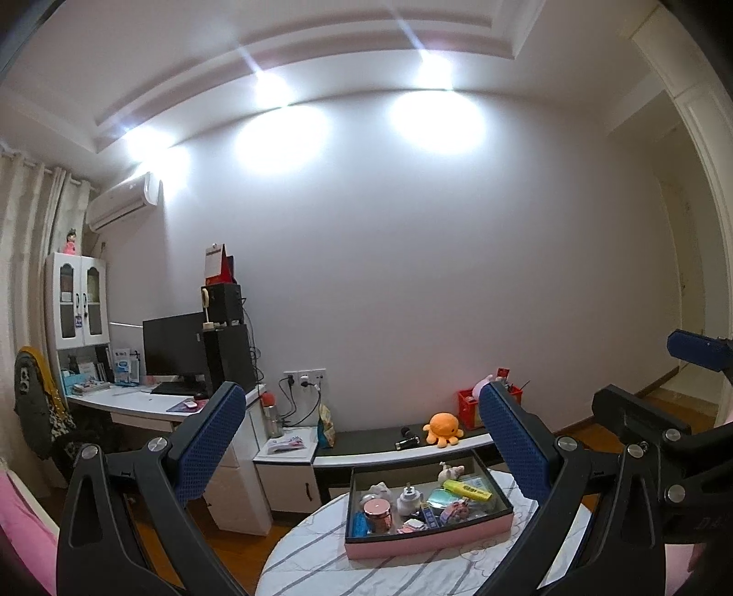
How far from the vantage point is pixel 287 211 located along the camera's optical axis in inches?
60.78

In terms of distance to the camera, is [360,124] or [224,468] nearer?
[224,468]

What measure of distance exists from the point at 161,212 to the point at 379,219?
1542mm

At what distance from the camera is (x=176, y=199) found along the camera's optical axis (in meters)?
1.586

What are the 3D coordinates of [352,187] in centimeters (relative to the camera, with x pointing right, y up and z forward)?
(-4.1, 65.6, 153.5)

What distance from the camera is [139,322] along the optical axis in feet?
5.193

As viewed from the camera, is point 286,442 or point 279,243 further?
point 279,243

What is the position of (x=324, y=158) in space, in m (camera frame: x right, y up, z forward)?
(-0.209, 0.866, 1.545)

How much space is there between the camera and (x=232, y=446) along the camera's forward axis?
3.310 ft

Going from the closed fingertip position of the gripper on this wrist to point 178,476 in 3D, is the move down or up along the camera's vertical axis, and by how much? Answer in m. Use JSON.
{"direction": "down", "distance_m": 0.017}

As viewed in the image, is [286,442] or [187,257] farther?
[187,257]

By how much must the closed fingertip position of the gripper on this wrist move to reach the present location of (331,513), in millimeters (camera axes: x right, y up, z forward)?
(-55, -388, 316)

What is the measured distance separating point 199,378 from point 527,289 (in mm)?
2041

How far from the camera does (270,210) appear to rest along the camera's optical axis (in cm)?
154.8

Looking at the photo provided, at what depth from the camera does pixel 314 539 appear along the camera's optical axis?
36.4 centimetres

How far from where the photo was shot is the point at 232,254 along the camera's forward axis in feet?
5.088

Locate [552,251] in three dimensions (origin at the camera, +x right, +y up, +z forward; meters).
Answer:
(1.241, 0.327, 1.488)

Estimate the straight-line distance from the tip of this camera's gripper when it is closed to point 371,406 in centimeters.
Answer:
147.9

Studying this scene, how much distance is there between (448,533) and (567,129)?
2.618 meters

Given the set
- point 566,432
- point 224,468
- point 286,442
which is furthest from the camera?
point 566,432

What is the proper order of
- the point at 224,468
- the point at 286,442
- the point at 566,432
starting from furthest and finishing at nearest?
the point at 566,432, the point at 286,442, the point at 224,468

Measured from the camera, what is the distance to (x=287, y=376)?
1514 mm

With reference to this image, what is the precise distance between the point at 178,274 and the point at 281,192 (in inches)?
33.69

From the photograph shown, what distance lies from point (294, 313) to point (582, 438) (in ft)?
6.894

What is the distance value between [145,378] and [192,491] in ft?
6.958

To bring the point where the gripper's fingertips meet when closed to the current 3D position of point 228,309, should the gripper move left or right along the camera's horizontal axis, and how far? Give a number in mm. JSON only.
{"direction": "left", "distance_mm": 646}

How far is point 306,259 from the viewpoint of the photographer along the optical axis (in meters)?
1.532
